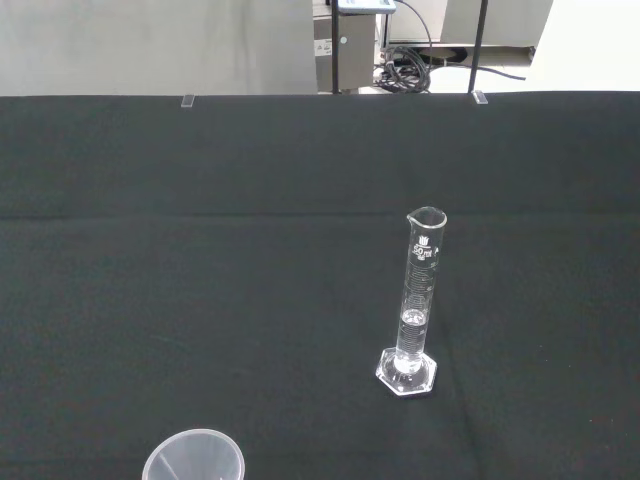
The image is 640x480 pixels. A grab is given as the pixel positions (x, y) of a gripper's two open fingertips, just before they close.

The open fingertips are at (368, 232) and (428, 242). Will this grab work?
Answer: No

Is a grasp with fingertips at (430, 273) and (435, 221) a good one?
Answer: Yes

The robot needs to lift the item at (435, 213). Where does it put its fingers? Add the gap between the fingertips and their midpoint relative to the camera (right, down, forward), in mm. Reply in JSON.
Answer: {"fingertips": [[392, 240], [454, 249]], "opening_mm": 51, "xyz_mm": [83, 3, 503]}

